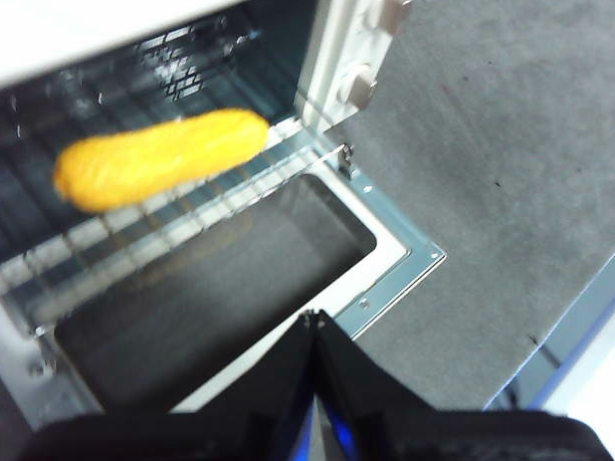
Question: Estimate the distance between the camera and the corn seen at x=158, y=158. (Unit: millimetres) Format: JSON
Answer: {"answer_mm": 283}

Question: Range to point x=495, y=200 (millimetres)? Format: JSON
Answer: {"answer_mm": 457}

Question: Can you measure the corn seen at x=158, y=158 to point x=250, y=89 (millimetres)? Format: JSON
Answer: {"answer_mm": 158}

